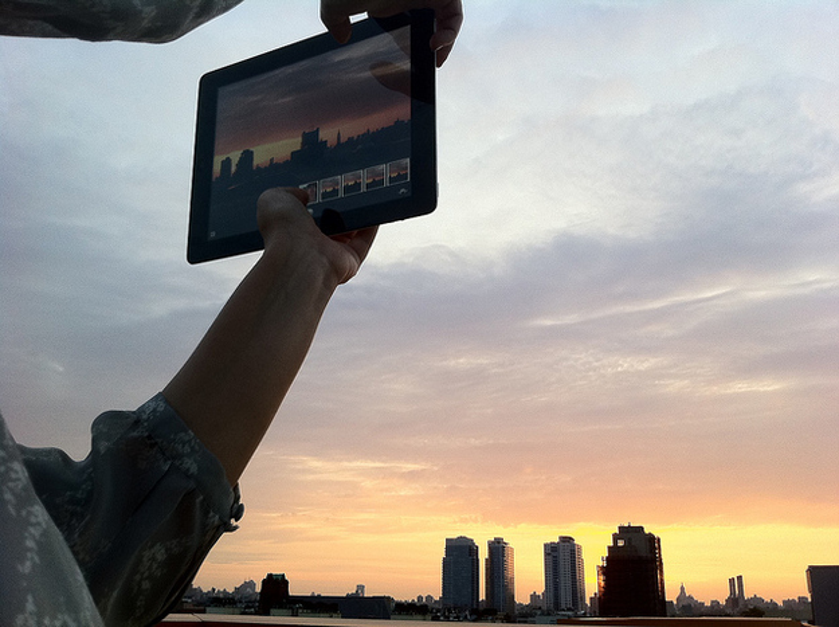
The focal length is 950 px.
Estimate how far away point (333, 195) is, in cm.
84.7
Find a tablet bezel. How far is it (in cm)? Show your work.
Location: (291, 57)
Edges: (192, 199), (434, 78)
Apparent size = √((434 − 192)² + (199 − 78)²) = 271 px
Actual size ≈ 25.0 cm
Distance = focal length × actual size ÷ apparent size = 950 × 25.0 ÷ 271 = 87.6 cm
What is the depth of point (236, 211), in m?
0.895
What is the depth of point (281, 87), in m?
0.918
